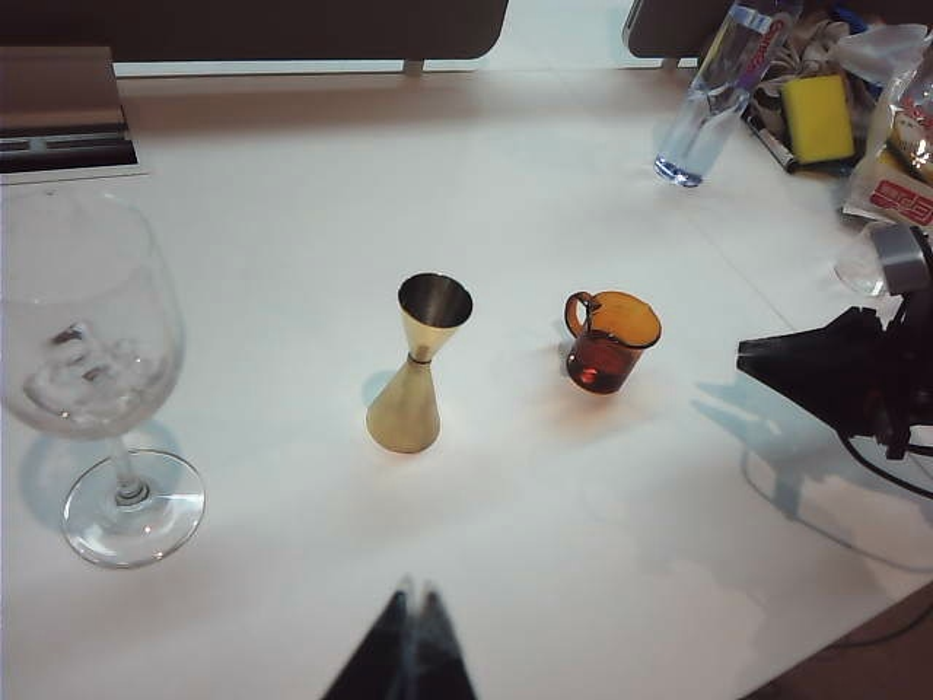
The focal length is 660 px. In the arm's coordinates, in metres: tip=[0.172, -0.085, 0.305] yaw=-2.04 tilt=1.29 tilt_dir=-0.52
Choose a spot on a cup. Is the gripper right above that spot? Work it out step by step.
Cup: at (620, 327)
Going straight down, the gripper lands: below the picture
Gap right in the picture ≈ 0.151 m
Gap up in the picture ≈ 0.322 m
Picture right, in the arm's axes = (cos(yaw), sin(yaw)) = (cos(-2.04), sin(-2.04)) = (-0.452, -0.892)
Picture up, in the arm's axes = (-sin(yaw), cos(yaw)) = (0.892, -0.452)
Move = gap right × picture right + gap up × picture up = 0.151 × (-0.452, -0.892) + 0.322 × (0.892, -0.452) = (0.219, -0.280) m
Goal = tip + move = (0.172, -0.085) + (0.219, -0.280) = (0.391, -0.365) m
Distance to move = √(0.219² + (-0.280)²) = 0.355 m
Lined up (within 0.02 m)? 0.355 ≥ 0.02, so no
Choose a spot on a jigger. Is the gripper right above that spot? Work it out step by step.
Jigger: at (403, 419)
Going straight down, the gripper lands: below the picture
Gap right in the picture ≈ -0.001 m
Gap up in the picture ≈ 0.235 m
Picture right, in the arm's axes = (cos(yaw), sin(yaw)) = (cos(-2.04), sin(-2.04)) = (-0.452, -0.892)
Picture up, in the arm's axes = (-sin(yaw), cos(yaw)) = (0.892, -0.452)
Move = gap right × picture right + gap up × picture up = -0.001 × (-0.452, -0.892) + 0.235 × (0.892, -0.452) = (0.210, -0.105) m
Goal = tip + move = (0.172, -0.085) + (0.210, -0.105) = (0.382, -0.190) m
Distance to move = √(0.210² + (-0.105)²) = 0.235 m
Lined up (within 0.02 m)? 0.235 ≥ 0.02, so no
